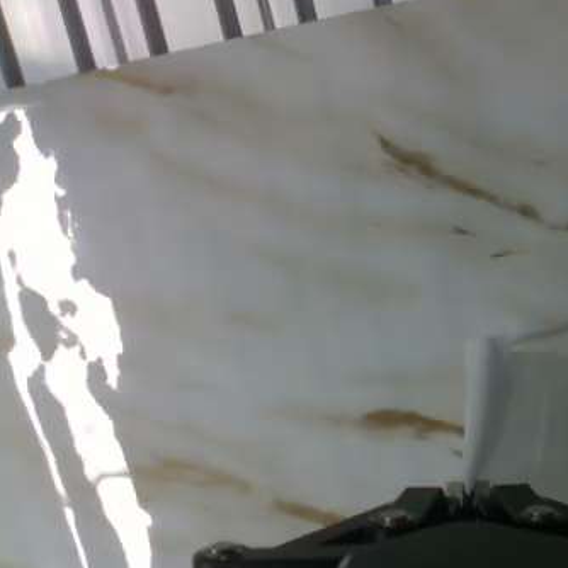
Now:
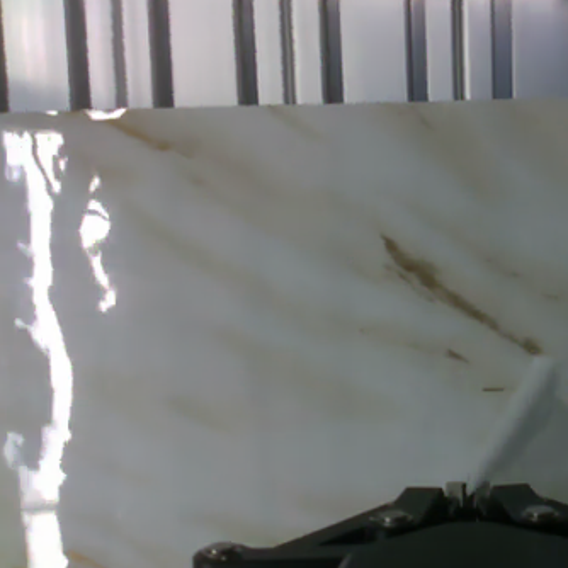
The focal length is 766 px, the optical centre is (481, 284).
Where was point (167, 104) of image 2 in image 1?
[162, 51]
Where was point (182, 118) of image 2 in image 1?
[179, 61]
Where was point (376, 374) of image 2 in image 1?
[396, 260]
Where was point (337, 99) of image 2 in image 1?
[311, 17]
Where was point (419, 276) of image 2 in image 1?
[417, 167]
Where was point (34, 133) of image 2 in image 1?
[50, 99]
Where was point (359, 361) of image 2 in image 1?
[379, 251]
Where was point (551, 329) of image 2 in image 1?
[542, 191]
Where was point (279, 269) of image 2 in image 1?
[293, 183]
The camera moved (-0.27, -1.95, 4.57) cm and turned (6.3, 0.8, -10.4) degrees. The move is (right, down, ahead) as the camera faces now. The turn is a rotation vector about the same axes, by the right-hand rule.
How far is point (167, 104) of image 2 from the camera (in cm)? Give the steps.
Match in image 1: (162, 51)
Lens distortion: small
Corrected for the turn = (162, 51) rotated by (-6.3, -0.8, 10.4) degrees = (198, 86)
Shift in x = 198 − 167 = 31 px
Pixels from centre = 198 − 481 = -283 px
Depth = (focal length × move right − pixels from centre × move ahead) ÷ shift = (766 × (-0.27) − (-283) × 4.57) ÷ 31 = (-206.82 − (-1293.31)) ÷ 31 = 1086.49 ÷ 31 = 35.0 cm
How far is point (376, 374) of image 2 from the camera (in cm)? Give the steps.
Match in image 1: (396, 260)
Lens distortion: small
Corrected for the turn = (396, 260) rotated by (-6.3, -0.8, 10.4) degrees = (383, 328)
Shift in y = 328 − 374 = -46 px
Pixels from centre = 328 − 284 = 44 px
Depth = (focal length × move down − pixels from centre × move ahead) ÷ shift = (766 × (-1.95) − 44 × 4.57) ÷ (-46) = (-1493.7 − 201.08) ÷ (-46) = -1694.78 ÷ (-46) = 36.8 cm
